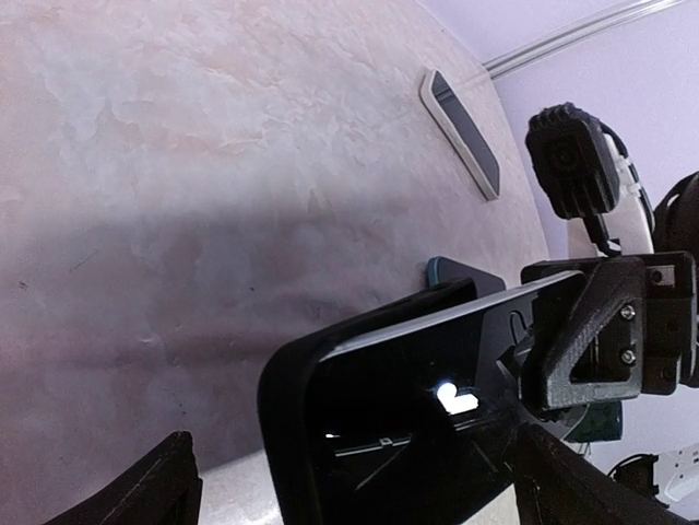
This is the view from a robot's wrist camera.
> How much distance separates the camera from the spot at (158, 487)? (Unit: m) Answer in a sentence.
The spot at (158, 487) sits 0.072 m from the camera.
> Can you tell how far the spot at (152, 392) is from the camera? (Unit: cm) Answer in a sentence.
The estimated depth of the spot at (152, 392) from the camera is 11.3 cm.
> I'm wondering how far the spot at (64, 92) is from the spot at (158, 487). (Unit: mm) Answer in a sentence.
The actual distance between the spot at (158, 487) and the spot at (64, 92) is close to 138 mm.
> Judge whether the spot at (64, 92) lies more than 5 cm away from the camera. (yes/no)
yes
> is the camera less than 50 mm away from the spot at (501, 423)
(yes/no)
no
